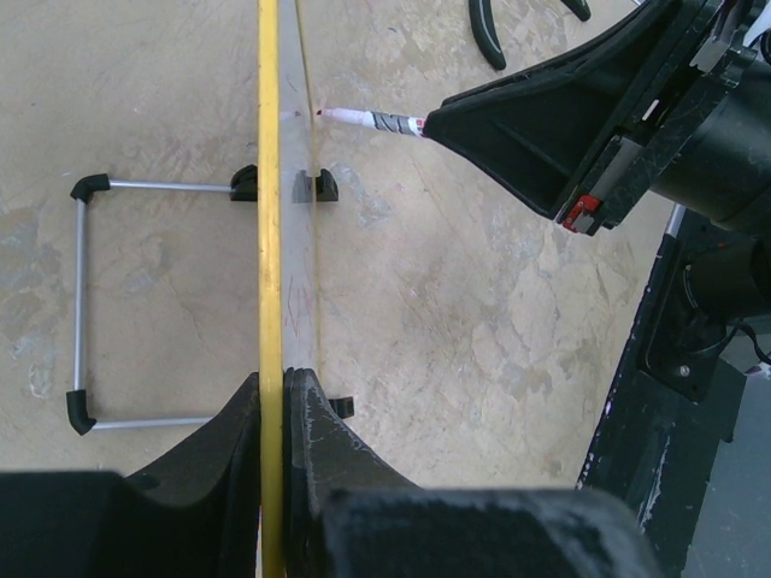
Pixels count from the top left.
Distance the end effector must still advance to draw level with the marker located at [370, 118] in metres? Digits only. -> 0.185
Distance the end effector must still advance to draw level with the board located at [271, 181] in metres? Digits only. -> 0.028
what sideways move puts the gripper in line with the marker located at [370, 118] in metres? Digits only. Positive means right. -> +0.041
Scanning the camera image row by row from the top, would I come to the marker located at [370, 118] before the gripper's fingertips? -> yes
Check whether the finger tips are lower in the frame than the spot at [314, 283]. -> yes
